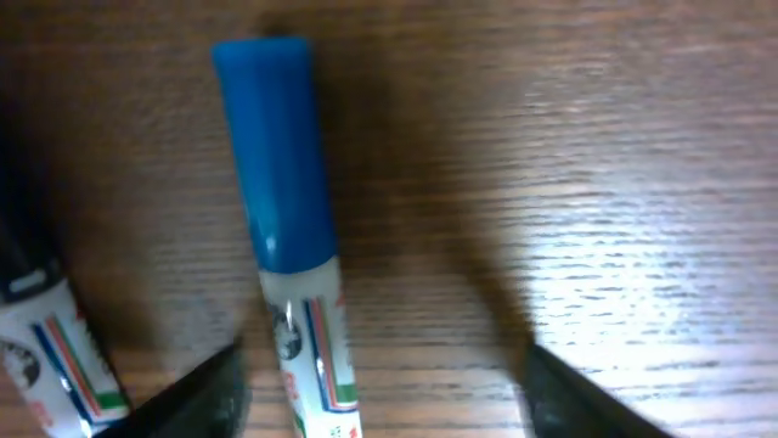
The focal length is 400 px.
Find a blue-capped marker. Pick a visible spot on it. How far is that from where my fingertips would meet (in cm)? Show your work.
Where the fingertips would meet: at (384, 362), depth ≈ 9.5 cm
Blue-capped marker: at (263, 66), depth ≈ 5.8 cm
Ahead = object depth − fingertip depth = 5.8 − 9.5 = -3.7 cm
Right of the fingertips ≈ -1.8 cm
Down from the fingertips ≈ -5.7 cm
Total distance = √(ahead² + right² + down²) = √((-3.7)² + (-1.8)² + (-5.7)²) = 7.0 cm
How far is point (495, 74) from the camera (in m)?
0.073
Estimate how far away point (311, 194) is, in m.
0.067
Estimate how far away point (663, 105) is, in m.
0.074
